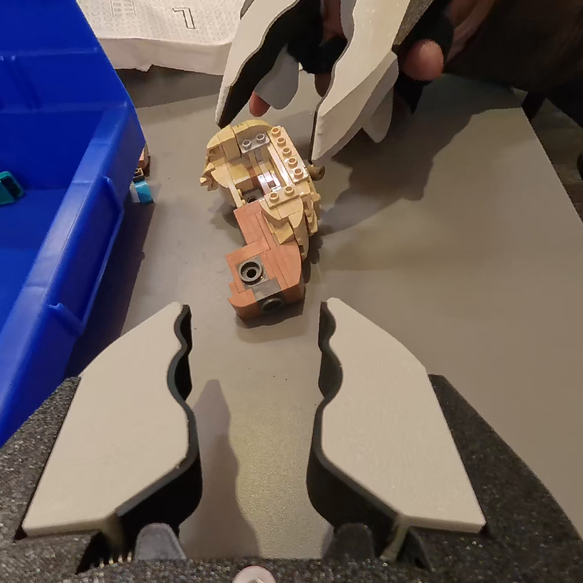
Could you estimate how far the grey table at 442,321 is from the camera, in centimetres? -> 19.6 centimetres
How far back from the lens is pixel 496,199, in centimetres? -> 24.8 centimetres
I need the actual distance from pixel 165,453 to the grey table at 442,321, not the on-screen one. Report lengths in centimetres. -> 16.1 centimetres
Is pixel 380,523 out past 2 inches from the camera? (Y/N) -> Y
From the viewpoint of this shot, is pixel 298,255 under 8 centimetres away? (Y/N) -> N
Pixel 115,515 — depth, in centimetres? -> 5.6 centimetres
